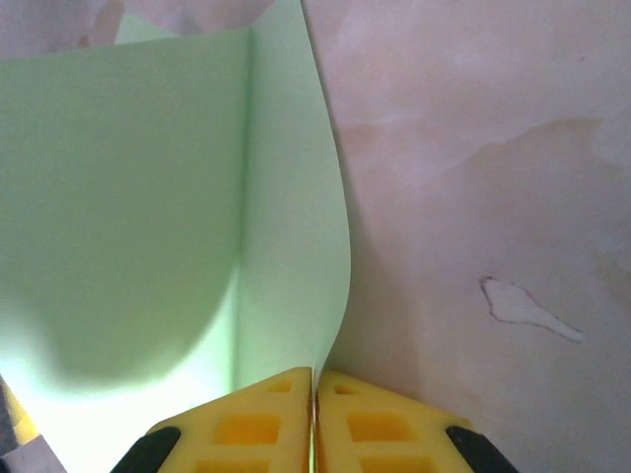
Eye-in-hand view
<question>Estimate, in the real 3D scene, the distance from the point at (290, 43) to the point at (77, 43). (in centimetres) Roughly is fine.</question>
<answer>12 centimetres.</answer>
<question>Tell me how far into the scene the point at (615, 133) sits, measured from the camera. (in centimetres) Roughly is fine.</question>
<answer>5 centimetres.</answer>
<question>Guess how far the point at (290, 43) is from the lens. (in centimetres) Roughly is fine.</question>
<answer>9 centimetres.</answer>
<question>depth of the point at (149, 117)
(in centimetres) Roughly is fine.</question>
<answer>9 centimetres.</answer>
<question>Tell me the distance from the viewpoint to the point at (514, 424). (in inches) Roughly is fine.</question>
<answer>3 inches.</answer>
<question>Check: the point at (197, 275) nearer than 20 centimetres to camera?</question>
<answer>Yep.</answer>
